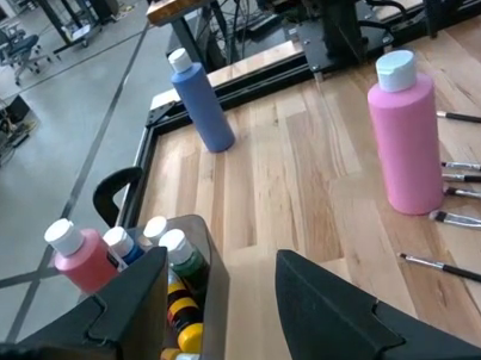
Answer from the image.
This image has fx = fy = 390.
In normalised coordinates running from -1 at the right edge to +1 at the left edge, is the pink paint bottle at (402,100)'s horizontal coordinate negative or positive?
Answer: Negative
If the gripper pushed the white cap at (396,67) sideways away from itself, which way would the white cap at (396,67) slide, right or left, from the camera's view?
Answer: Right
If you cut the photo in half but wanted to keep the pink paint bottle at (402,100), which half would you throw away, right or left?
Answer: Left
